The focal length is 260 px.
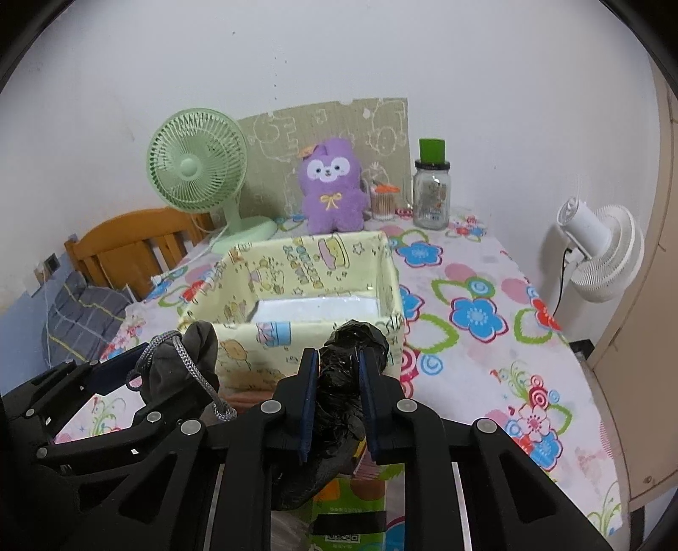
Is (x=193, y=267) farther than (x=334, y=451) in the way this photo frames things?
Yes

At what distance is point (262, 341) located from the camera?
19.1cm

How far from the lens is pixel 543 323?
264mm

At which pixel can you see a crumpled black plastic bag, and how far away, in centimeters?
(343, 381), 11.1 centimeters

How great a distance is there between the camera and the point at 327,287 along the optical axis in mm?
335

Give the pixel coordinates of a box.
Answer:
(302, 343)

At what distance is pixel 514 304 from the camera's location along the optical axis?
30.2cm

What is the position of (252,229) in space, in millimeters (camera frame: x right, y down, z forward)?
(-192, -139, 561)

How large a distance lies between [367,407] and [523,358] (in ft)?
0.835

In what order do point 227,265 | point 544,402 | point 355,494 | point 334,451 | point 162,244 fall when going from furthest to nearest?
point 162,244, point 227,265, point 544,402, point 355,494, point 334,451

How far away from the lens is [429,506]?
0.039 metres

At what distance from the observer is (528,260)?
652 mm

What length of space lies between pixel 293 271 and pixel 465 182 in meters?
0.505

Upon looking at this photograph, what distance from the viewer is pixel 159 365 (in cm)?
10.5

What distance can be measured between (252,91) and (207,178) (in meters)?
0.282

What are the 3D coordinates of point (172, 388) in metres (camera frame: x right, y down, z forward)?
(-0.080, 0.048, 0.102)

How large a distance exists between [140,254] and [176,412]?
93.2cm

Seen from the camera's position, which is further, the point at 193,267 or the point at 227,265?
the point at 193,267

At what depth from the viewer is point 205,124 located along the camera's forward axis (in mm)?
344
